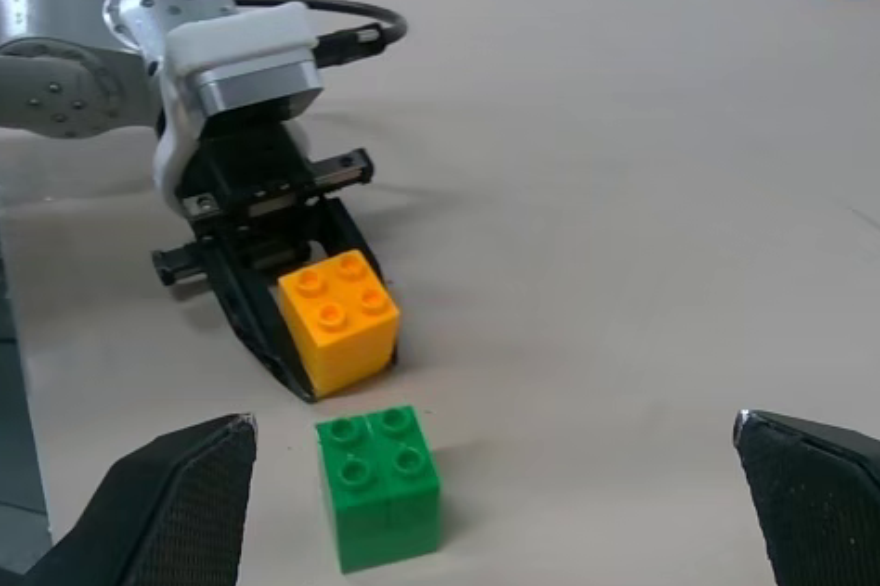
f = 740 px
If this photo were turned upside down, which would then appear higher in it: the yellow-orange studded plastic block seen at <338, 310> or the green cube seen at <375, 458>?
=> the green cube
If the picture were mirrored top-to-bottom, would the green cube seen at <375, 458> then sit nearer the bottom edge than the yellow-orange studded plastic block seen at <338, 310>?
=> no
